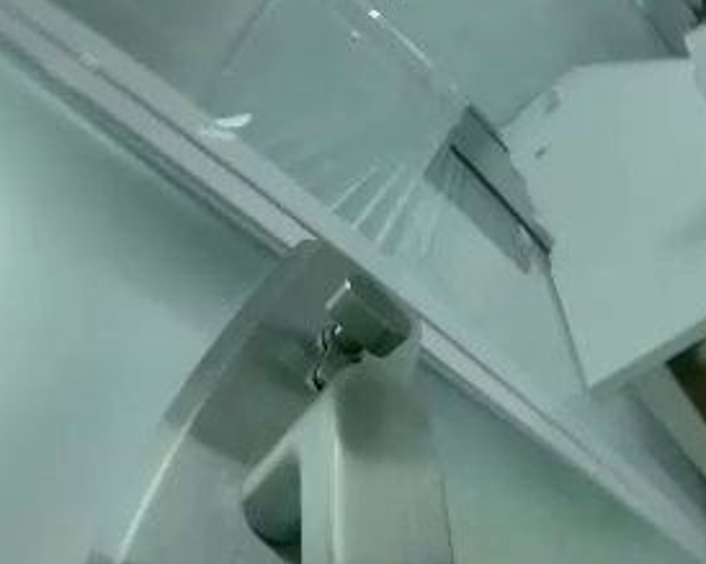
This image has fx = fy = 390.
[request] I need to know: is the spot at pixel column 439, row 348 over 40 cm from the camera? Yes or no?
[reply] no
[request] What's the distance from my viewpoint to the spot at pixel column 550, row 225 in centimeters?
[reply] 73.2 cm
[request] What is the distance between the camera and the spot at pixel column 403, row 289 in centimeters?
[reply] 24.0 cm
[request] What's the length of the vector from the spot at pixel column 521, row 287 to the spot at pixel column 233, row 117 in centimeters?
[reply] 35.4 cm
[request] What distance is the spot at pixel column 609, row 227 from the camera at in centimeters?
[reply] 54.2 cm
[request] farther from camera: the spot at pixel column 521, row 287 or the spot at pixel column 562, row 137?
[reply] the spot at pixel column 562, row 137
